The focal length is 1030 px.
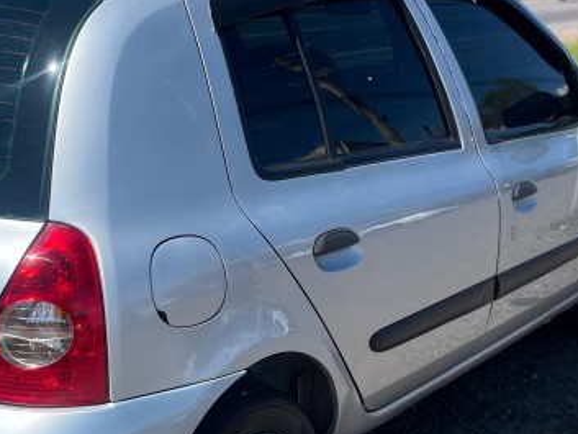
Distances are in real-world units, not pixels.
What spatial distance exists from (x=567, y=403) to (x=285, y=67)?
2122mm

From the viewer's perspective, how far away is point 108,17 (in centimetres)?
235

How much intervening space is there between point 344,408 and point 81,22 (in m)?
1.29

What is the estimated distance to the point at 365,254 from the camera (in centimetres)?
283

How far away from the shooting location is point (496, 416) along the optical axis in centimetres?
407

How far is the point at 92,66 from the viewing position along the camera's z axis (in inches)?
89.1

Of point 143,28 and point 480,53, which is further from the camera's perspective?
point 480,53

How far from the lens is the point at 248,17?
2709 mm

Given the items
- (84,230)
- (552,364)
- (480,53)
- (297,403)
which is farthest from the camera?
(552,364)

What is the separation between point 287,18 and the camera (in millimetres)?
2860

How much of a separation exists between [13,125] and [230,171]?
21.0 inches

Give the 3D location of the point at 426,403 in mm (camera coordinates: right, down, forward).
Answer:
(532, 735, 4164)

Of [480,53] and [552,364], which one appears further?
[552,364]

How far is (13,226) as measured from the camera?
6.99 feet

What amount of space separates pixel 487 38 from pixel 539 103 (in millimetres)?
325

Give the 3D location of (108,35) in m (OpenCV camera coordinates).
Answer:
(-0.41, -0.42, 2.32)

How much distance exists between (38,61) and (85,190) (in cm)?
35

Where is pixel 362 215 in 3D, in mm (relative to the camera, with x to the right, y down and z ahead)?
(194, -4, 2829)

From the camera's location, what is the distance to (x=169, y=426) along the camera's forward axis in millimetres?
2205

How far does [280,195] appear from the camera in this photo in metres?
2.59

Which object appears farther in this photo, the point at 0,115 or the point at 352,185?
the point at 352,185

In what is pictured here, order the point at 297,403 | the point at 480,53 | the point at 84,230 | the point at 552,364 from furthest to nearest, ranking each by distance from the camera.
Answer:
the point at 552,364 → the point at 480,53 → the point at 297,403 → the point at 84,230

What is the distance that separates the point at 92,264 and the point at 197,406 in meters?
0.41
